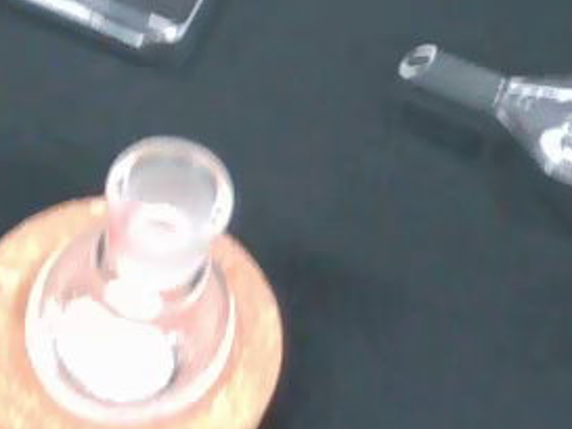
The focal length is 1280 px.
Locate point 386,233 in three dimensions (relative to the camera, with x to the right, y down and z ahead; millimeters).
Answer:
(31, 6, 399)

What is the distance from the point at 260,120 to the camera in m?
0.410

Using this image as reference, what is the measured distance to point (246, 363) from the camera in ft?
1.037

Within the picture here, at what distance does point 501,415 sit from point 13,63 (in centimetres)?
18.1

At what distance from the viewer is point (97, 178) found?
383 millimetres

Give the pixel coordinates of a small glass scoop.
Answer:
(568, 124)

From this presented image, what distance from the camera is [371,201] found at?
404 mm

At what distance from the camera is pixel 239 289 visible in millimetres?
325

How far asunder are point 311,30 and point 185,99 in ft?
0.186

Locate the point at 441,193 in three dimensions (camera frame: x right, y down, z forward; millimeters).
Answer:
(50, -7, 412)

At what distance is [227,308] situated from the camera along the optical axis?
0.314m

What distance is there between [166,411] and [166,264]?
37mm

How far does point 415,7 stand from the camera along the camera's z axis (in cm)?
45.7

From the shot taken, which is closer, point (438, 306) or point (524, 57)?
point (438, 306)

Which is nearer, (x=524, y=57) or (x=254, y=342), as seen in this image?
(x=254, y=342)

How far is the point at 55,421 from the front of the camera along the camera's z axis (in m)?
0.298

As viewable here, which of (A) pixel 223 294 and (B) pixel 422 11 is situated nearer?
(A) pixel 223 294
